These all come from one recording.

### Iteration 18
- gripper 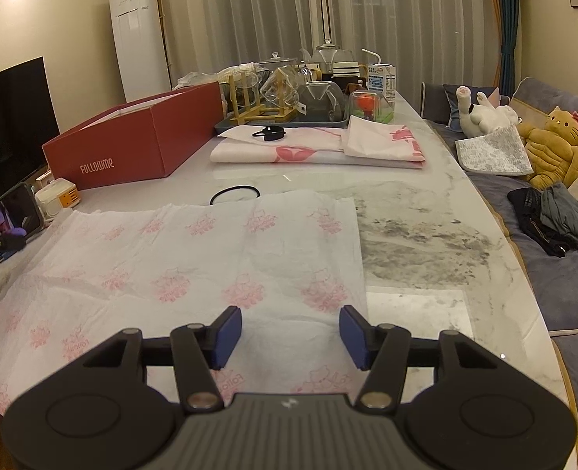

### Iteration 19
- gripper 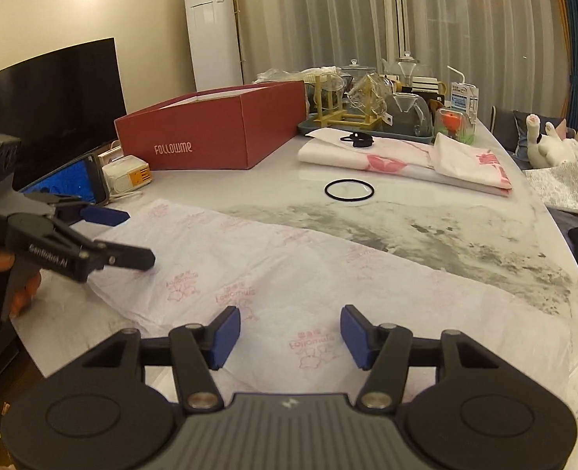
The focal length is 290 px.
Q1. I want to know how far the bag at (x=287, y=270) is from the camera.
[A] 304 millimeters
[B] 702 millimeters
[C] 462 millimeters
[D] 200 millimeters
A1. [D] 200 millimeters

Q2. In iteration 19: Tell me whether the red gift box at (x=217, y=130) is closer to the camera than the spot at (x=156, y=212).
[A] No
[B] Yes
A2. [A] No

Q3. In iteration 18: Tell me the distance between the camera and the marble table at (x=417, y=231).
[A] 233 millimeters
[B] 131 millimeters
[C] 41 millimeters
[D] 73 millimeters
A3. [A] 233 millimeters

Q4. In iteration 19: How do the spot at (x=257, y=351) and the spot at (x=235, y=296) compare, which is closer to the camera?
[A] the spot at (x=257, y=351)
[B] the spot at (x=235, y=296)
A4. [A] the spot at (x=257, y=351)

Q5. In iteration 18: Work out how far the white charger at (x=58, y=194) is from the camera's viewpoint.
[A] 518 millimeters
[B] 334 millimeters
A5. [B] 334 millimeters

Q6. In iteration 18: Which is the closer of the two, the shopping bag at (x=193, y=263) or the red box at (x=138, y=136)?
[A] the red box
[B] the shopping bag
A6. [B] the shopping bag

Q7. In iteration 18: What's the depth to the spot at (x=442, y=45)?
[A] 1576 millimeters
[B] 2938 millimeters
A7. [A] 1576 millimeters

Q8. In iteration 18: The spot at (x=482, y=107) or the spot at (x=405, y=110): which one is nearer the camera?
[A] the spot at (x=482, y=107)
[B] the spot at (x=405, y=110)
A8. [B] the spot at (x=405, y=110)

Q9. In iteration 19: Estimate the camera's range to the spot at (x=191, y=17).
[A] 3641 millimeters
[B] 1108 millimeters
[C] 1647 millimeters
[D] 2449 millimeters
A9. [C] 1647 millimeters

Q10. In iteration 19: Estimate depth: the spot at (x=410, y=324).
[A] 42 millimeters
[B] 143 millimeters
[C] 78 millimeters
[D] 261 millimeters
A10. [B] 143 millimeters

